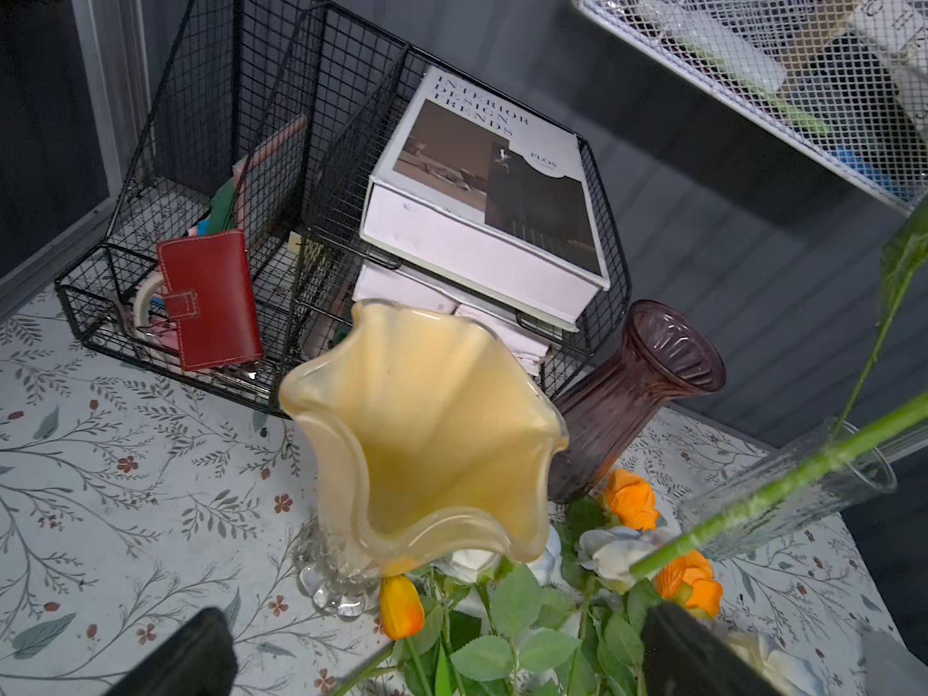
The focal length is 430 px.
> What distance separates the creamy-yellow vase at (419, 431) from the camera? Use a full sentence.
The creamy-yellow vase at (419, 431) is at a depth of 11.6 inches.
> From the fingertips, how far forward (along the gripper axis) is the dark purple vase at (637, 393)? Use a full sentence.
Moving straight along its axis, the tool tip reaches the level of the dark purple vase at (637, 393) after 10.8 inches.
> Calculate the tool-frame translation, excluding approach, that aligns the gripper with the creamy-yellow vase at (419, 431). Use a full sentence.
The in-plane displacement from the gripper axis to the creamy-yellow vase at (419, 431) amounts to 0.4 inches left and 2.9 inches down.
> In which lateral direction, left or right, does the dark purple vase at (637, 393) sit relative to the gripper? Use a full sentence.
To center on the dark purple vase at (637, 393), the arm must translate right.
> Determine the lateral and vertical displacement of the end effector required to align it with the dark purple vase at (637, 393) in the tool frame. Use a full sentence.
The alignment correction needed for the dark purple vase at (637, 393) in the end effector's frame is 7.1 inches right and 3.6 inches down.
